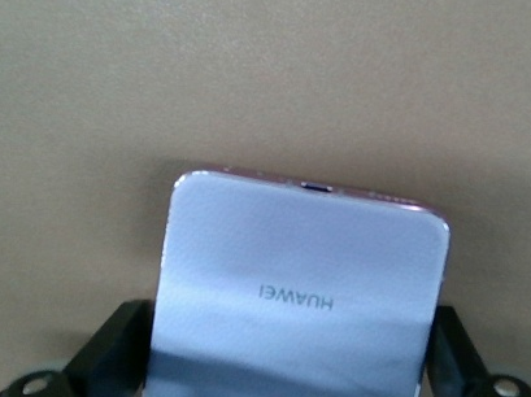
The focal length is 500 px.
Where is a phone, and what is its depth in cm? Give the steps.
Pixel: (300, 287)
Edges: (156, 302), (426, 344)
Size in pixels = √((426 − 156)² + (344 − 302)²) = 273 px
True size ≈ 7.1 cm
Depth = focal length × true size ÷ size in pixels = 500 × 7.1 ÷ 273 = 13.0 cm
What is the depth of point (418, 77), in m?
0.14
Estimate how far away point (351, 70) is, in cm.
14.4
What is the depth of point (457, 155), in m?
0.15
